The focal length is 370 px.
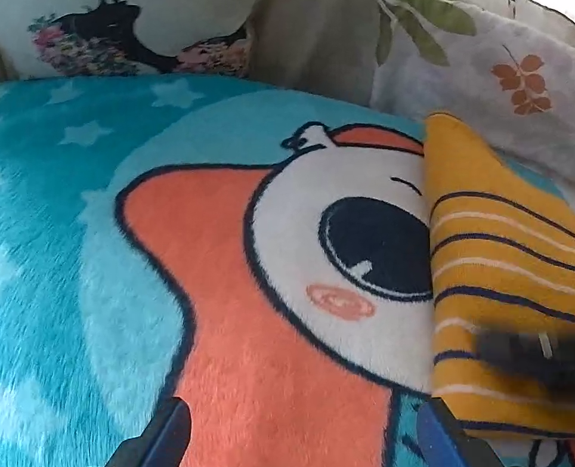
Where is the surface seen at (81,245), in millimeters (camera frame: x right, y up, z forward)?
(-147, -3, 233)

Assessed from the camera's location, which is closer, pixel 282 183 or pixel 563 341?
pixel 563 341

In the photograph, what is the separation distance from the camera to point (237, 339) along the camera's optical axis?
206 mm

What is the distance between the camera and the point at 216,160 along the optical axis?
0.305 metres

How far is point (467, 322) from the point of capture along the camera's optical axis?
0.192 m

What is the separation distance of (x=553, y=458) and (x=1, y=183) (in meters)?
0.511

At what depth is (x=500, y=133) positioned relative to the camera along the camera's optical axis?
0.378m

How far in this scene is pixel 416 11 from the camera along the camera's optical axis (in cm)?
30.6

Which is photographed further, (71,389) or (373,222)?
(373,222)

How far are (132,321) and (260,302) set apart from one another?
8.1 centimetres

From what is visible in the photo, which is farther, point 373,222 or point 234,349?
point 373,222

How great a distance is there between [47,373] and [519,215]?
336 millimetres

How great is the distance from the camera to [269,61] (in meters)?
0.432

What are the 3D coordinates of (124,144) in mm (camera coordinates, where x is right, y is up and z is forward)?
(-148, 87, 308)

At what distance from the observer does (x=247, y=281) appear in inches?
9.16

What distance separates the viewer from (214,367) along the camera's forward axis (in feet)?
0.631

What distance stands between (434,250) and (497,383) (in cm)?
10.7

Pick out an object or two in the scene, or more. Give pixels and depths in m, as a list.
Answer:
- blue cartoon blanket [10, 261]: 0.215 m
- leaf-print pillow [517, 77]: 0.313 m
